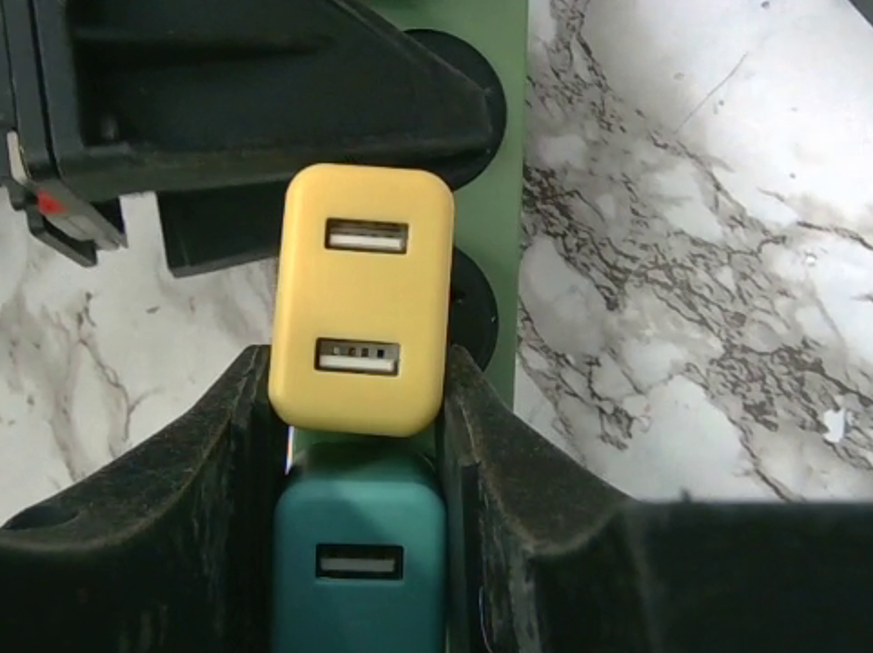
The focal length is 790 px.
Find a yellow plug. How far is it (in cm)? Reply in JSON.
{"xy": [365, 256], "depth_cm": 11.3}
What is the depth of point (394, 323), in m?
0.11
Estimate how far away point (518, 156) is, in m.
0.17
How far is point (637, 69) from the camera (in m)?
0.25
